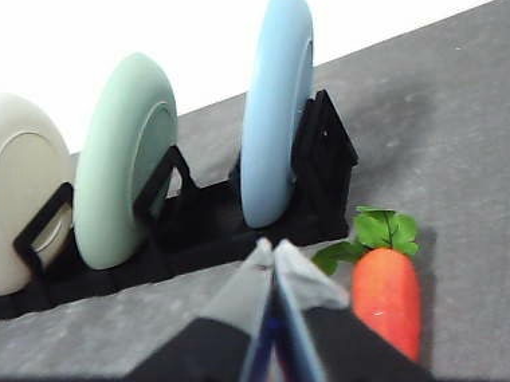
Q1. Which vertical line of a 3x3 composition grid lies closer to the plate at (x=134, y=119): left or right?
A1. Left

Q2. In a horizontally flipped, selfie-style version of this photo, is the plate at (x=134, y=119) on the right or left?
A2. Right

